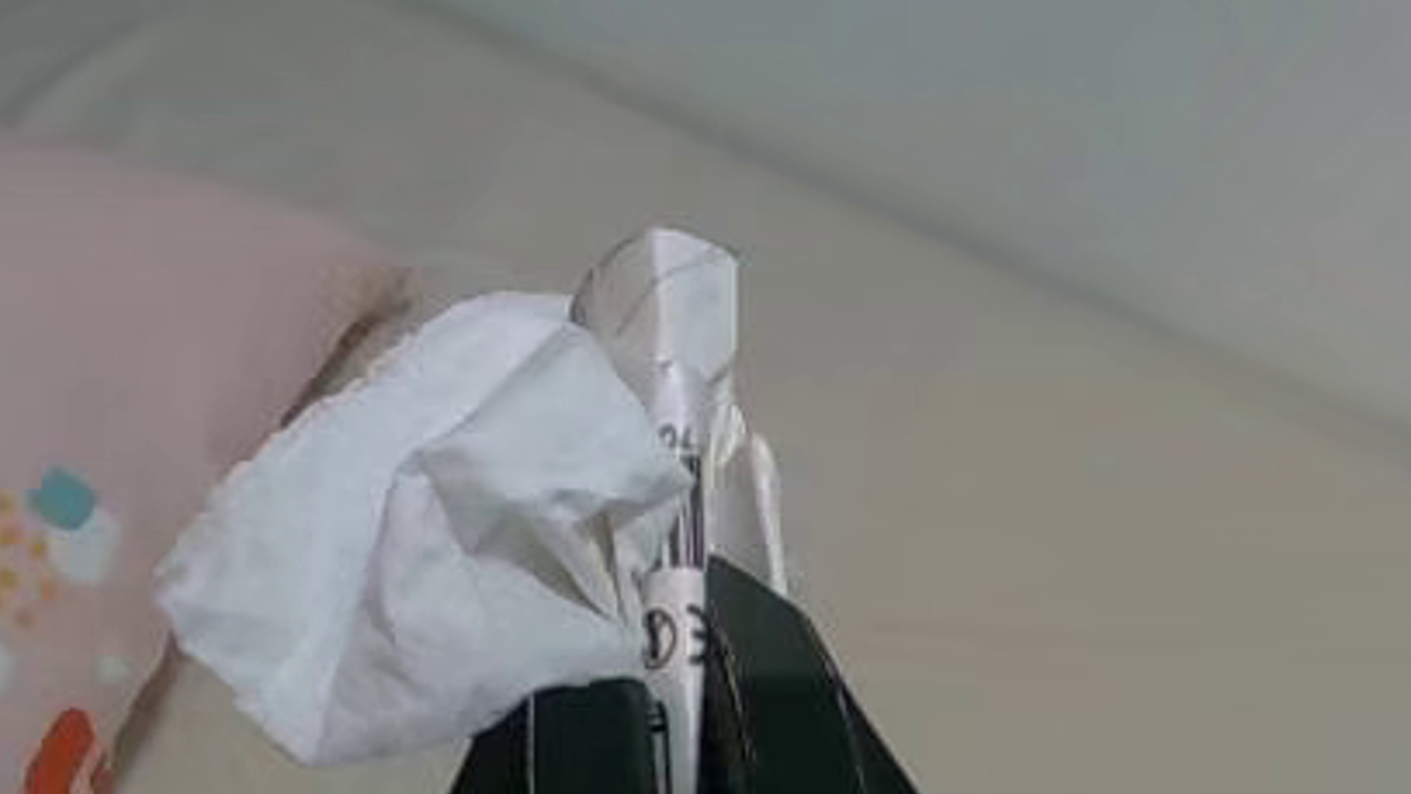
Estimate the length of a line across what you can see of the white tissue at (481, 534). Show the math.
Actual span ≈ 3.3 cm
Opposite edges: (243, 707), (647, 415)
Apparent span = √((647 − 243)² + (707 − 415)²) = 498 px
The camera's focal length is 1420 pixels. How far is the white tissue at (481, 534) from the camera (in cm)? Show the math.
Distance = focal length × actual span / apparent span = 1420 × 3.3 / 498 = 9.4 cm
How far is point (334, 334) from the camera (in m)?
0.637
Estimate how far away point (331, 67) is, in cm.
93.6
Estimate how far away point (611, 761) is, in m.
0.079
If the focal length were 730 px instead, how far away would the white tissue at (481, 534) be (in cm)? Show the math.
Distance = focal length × actual span / apparent span = 730 × 3.3 / 498 = 4.8 cm
